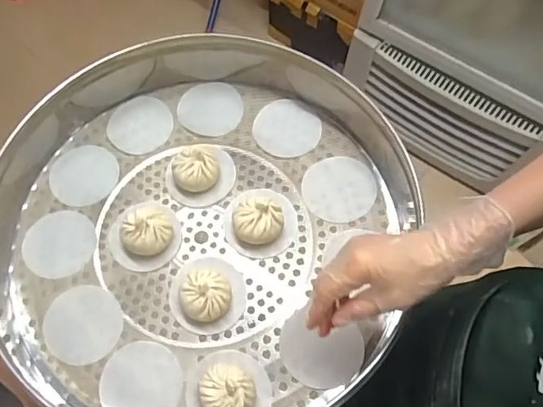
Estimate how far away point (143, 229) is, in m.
0.581
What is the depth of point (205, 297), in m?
0.540
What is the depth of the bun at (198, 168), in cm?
63.7
